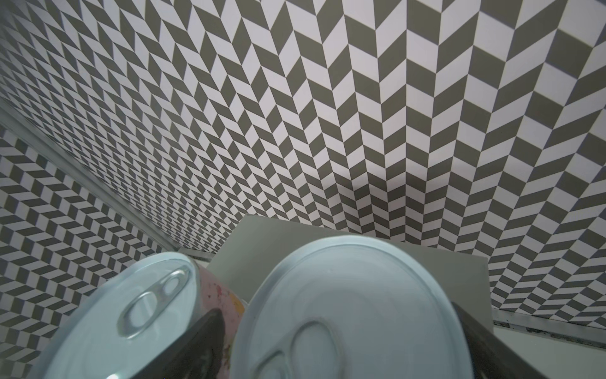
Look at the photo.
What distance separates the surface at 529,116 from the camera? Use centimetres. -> 18.7 centimeters.
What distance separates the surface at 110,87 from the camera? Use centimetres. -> 33.1 centimeters.
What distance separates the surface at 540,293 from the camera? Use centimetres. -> 34.1 centimeters.
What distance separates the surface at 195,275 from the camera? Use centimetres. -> 10.2 centimeters.
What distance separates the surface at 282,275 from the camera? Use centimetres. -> 9.4 centimeters.
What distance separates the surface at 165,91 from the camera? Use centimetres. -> 30.4 centimeters.
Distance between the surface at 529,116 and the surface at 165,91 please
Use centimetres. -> 43.4 centimeters.
